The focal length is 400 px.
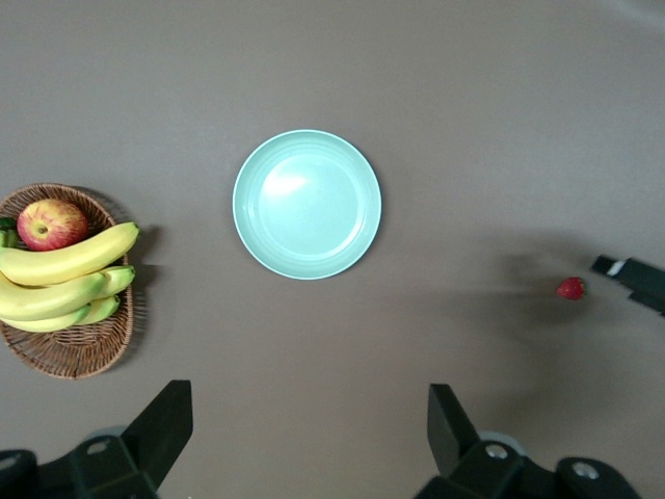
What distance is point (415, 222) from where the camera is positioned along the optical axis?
555 millimetres

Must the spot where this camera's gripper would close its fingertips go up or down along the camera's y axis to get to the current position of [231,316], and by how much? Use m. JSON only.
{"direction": "down", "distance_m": 0.029}

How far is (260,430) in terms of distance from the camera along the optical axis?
2.001 feet

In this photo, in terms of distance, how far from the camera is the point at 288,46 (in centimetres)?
52.7

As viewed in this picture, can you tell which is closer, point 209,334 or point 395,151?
point 395,151

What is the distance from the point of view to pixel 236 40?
0.528 metres

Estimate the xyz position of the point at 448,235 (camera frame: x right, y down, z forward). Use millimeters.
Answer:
(155, -26, 555)

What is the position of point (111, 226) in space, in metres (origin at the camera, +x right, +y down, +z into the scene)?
(-0.303, -0.038, 0.540)

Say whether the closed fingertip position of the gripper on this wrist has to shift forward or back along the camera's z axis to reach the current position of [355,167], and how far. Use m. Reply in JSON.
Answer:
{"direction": "forward", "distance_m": 0.368}

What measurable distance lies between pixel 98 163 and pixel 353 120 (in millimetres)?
361

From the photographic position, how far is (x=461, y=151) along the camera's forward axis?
0.539 m

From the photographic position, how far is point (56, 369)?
0.580 meters

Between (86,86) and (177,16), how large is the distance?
0.516 ft

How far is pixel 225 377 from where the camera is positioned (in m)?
0.599

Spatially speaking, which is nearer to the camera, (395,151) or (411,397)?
(395,151)

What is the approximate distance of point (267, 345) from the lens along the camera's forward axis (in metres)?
0.589

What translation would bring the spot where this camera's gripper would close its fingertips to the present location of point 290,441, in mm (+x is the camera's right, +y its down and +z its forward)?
(-59, 223, 446)

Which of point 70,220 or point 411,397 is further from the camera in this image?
point 411,397

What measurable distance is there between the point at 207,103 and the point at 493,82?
381 millimetres

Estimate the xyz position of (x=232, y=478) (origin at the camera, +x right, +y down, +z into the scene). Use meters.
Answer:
(-0.162, 0.351, 0.625)

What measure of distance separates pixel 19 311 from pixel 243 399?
0.311m

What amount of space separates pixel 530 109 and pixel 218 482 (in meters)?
0.711

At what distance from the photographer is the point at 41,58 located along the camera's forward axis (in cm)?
54.2

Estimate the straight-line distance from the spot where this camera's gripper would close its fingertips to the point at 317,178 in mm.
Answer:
415

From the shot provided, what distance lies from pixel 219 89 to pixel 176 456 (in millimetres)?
505
